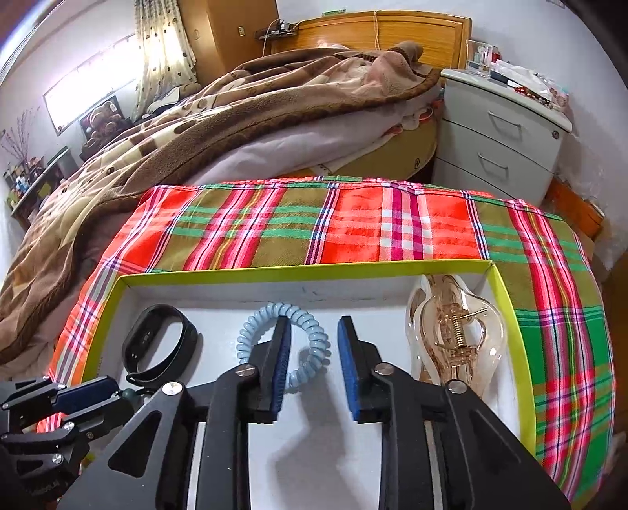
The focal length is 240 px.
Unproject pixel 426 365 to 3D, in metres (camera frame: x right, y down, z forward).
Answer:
(0.045, 0.040, 0.082)

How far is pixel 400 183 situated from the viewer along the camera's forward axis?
0.210 m

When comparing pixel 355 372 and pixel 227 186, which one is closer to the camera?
pixel 355 372

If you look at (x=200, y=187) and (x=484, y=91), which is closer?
(x=200, y=187)

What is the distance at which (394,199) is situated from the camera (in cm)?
19.6

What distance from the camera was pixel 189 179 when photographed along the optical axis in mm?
370

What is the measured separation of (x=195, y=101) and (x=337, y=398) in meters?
1.059

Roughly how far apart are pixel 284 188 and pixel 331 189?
4.7 cm

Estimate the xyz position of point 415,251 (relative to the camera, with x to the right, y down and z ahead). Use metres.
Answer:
(0.075, -0.009, 0.165)

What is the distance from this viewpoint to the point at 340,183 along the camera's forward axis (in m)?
0.226

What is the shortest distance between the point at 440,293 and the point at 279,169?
1.264ft

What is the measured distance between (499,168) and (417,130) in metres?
0.269

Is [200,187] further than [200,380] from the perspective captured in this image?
Yes

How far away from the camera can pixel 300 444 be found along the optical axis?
10.1 cm

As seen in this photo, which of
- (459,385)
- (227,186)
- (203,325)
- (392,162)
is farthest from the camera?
(392,162)

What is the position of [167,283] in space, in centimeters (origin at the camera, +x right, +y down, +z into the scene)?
(-10.5, 1.4, 15.3)

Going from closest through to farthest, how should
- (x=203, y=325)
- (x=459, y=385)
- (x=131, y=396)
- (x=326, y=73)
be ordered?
(x=459, y=385)
(x=131, y=396)
(x=203, y=325)
(x=326, y=73)

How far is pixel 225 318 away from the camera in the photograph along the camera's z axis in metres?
0.153

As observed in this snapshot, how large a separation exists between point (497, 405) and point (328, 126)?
19.12 inches

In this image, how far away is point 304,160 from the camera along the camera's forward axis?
0.433m

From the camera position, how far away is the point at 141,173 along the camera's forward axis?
35.3 centimetres

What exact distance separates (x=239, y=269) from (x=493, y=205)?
0.235m

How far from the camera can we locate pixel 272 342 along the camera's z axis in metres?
0.096
